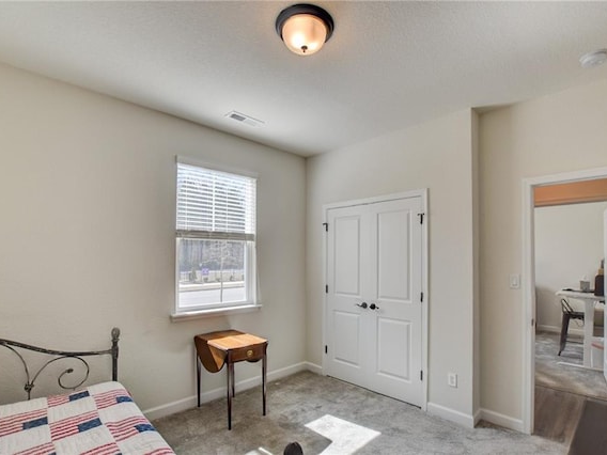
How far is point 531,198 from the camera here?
2.80m

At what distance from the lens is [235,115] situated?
3.12m

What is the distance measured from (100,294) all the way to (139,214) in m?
0.72

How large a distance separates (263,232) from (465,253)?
210 centimetres

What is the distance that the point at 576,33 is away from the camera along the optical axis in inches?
76.3

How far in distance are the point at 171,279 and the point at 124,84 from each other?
1658mm

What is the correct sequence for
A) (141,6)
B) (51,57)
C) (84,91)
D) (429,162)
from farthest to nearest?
(429,162) → (84,91) → (51,57) → (141,6)

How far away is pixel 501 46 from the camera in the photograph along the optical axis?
6.78 ft

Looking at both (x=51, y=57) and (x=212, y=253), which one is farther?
(x=212, y=253)

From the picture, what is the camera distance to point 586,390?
11.8ft

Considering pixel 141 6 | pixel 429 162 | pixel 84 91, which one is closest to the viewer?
pixel 141 6

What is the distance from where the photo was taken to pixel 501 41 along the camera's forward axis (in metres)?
2.01

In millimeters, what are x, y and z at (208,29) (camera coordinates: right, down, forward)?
(-542, -1135, 1926)

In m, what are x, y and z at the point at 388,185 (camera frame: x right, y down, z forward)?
(0.90, -0.45, 3.56)

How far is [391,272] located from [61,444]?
2.85m

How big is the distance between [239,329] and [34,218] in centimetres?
207

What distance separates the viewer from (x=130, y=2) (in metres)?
1.72

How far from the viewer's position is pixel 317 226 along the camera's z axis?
4242 millimetres

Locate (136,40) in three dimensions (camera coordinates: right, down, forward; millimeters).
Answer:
(-1004, -1125, 2019)

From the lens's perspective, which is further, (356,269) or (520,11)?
(356,269)

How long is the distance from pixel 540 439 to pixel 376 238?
83.4 inches

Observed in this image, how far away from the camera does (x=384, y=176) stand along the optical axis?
11.8ft

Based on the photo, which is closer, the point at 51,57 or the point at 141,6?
the point at 141,6
